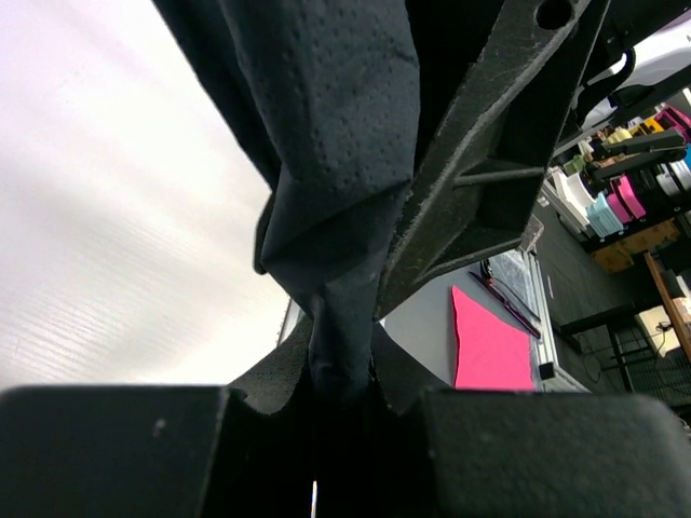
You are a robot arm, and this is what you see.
(1) Tell me the distance from the viewpoint to the spot at pixel (x=653, y=246).
Solution: The camera is 176.1 inches from the spot at pixel (x=653, y=246).
(2) Depth to the spot at pixel (x=513, y=138), please.
Solution: It's about 5.2 inches away.
(3) Tell me the distance from the viewpoint to the spot at pixel (x=7, y=227).
Solution: It's roughly 11.3 inches from the lens.
(4) farther from camera: the spot at pixel (x=190, y=119) than the spot at pixel (x=407, y=338)? (Y/N)
Solution: N
(5) Depth estimate for the spot at pixel (x=203, y=259), please.
Solution: Maybe 15.1 inches.
(6) Compute the depth of the spot at pixel (x=100, y=309) in camera coordinates.
Solution: About 12.1 inches.
